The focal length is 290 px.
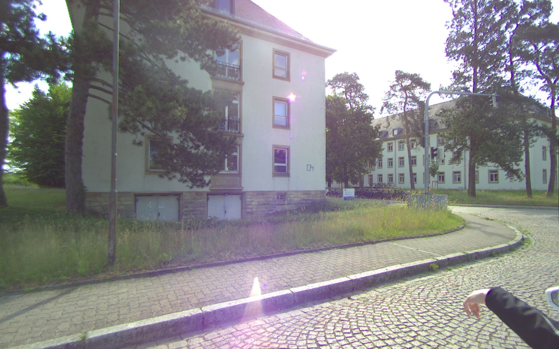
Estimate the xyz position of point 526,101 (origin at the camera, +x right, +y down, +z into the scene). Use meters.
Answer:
(20.28, -6.01, 23.70)

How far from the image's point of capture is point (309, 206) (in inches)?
827

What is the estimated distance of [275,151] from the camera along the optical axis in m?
24.6

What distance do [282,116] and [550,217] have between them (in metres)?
16.1

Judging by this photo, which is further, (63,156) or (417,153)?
(417,153)

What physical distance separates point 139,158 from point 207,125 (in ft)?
28.7

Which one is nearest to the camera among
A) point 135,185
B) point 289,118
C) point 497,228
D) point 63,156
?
point 497,228

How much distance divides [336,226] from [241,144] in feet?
41.8

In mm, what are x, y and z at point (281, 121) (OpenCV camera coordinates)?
(1, -4653, 24967)

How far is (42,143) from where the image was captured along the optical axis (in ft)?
128

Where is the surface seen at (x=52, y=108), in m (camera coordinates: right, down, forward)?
(-31.84, -9.08, 39.90)

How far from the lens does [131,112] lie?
729cm

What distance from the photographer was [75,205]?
39.3 ft

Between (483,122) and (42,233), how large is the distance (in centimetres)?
3093

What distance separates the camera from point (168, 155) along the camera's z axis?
10191 mm

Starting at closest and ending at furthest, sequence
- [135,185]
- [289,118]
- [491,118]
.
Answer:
1. [135,185]
2. [289,118]
3. [491,118]

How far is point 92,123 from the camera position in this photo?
15.4 m

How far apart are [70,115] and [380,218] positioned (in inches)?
487

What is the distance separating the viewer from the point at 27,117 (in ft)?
131

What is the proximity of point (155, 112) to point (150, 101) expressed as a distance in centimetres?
33

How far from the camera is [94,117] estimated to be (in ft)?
50.7

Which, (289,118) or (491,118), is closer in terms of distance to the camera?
(289,118)

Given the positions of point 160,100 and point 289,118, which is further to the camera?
point 289,118
